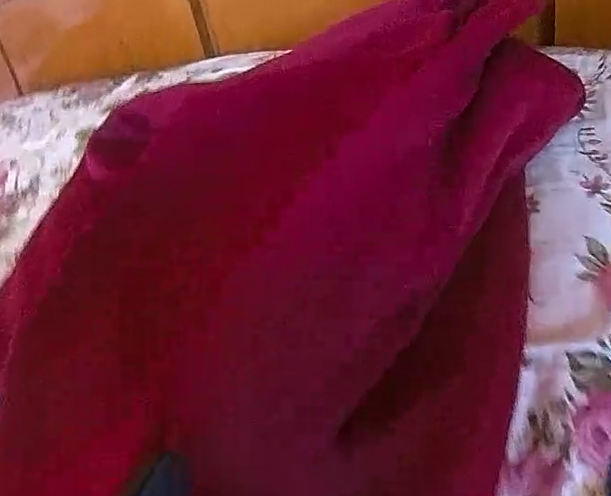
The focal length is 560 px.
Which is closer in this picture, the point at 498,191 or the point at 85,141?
the point at 498,191

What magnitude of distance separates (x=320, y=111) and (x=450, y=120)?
9.4cm

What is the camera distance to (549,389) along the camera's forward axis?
200mm

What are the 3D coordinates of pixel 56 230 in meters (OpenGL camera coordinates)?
(-0.171, 0.015, -0.354)

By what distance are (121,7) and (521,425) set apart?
701 mm

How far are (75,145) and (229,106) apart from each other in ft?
0.74

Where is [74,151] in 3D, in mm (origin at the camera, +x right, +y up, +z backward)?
(-222, 95, -496)

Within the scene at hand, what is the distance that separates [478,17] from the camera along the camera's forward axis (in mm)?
320

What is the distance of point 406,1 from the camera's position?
1.501 ft

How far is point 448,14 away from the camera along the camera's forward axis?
44.1 centimetres

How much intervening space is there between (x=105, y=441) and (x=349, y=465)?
90mm

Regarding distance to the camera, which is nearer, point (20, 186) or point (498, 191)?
point (498, 191)

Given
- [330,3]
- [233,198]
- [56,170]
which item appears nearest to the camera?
[233,198]

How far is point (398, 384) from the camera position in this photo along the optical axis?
192 mm

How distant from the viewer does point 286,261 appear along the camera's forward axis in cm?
19.6

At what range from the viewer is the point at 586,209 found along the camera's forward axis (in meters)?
0.28

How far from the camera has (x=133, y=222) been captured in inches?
10.97

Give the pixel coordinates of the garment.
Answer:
(288, 258)
